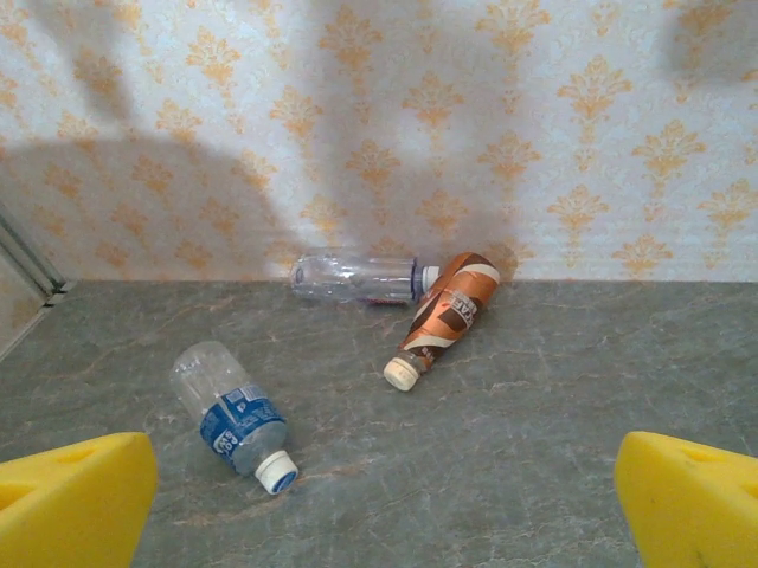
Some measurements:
- If you stuck a marker halfway between the brown-labelled bottle at (444, 312) and the blue-labelled bottle at (237, 413), which side of the marker would the blue-labelled bottle at (237, 413) be on, left or right?
1) right
2) left
- 2
- From the camera's view, does putting your hand on the right side of the blue-labelled bottle at (237, 413) and pushing move the blue-labelled bottle at (237, 413) toward the brown-labelled bottle at (444, 312)?
1) no
2) yes
- 1
- Measuring in pixels up from the bottom edge of the photo, is the blue-labelled bottle at (237, 413) at a greater height than the brown-labelled bottle at (444, 312)?
1) no
2) yes
- 1
